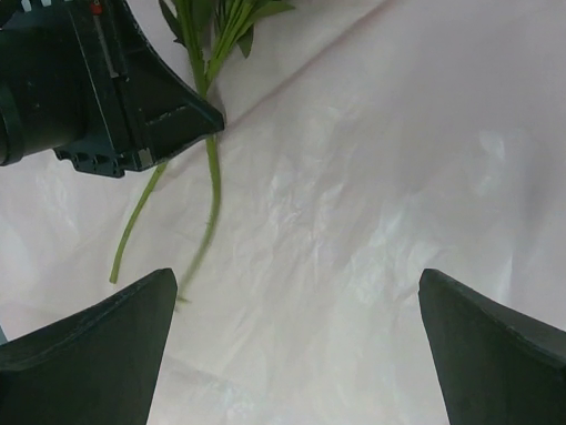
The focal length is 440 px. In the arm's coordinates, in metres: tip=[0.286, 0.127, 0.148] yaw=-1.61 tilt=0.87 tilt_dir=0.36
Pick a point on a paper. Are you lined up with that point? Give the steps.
Paper: at (448, 113)
Going straight down, the gripper lands at: (386, 239)
Error right in the picture ~ 0.035 m
Error up in the picture ~ 0.071 m
Picture right, in the arm's axes = (cos(yaw), sin(yaw)) = (cos(-1.61), sin(-1.61)) = (-0.039, -0.999)
Picture up, in the arm's axes = (-sin(yaw), cos(yaw)) = (0.999, -0.039)
Move = error right * picture right + error up * picture up = 0.035 * (-0.039, -0.999) + 0.071 * (0.999, -0.039) = (0.070, -0.038) m
Target = tip + move = (0.286, 0.127) + (0.070, -0.038) = (0.356, 0.089) m
Distance to move = sqrt(0.070**2 + (-0.038)**2) = 0.080 m
Lined up (within 0.02 m)? 0.080 >= 0.02, so no
